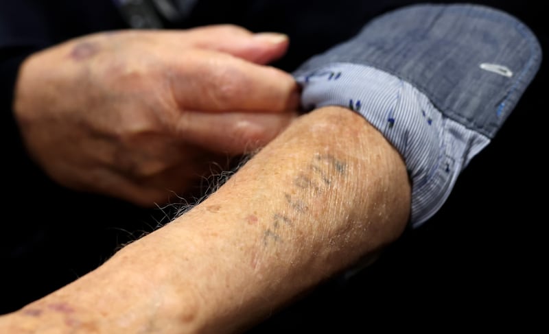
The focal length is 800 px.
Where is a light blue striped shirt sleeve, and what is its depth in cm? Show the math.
Position in the image: (429, 86)
Endpoints: (303, 107), (538, 68)
Apparent size = sqrt((538 - 303)^2 + (107 - 68)^2) = 238 px
Actual size ≈ 14.0 cm
Distance from the camera = focal length * actual size / apparent size = 800 * 14.0 / 238 = 47.1 cm
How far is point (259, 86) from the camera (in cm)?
51.9
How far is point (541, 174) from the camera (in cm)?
49.2
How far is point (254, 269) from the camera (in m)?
0.398
